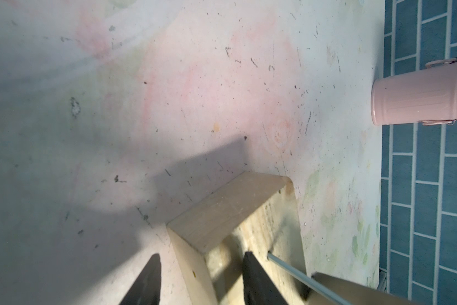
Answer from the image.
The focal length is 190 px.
How far must I translate sideways so my jaws align with the wooden block at (228, 211)?

Lining my fingers up with the wooden block at (228, 211) takes a sideways move of 1.6 cm to the right.

how far is the wooden block at (228, 211) in front of gripper along the direction its pointing

Along the tool axis, the wooden block at (228, 211) sits beyond the tool tip by 1.7 cm.

vertical offset, wrist-cam image, gripper line to the wooden block at (228, 211)

Relative to where the jaws point in the wrist view, the wooden block at (228, 211) is 1.2 cm up.

